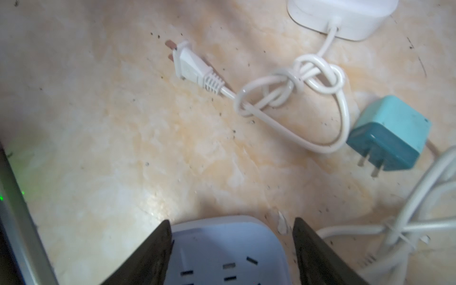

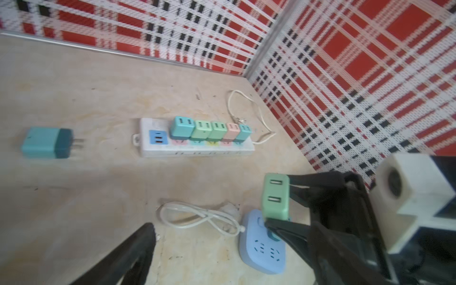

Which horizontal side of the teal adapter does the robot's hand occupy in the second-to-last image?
left
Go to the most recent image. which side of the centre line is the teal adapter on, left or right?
left
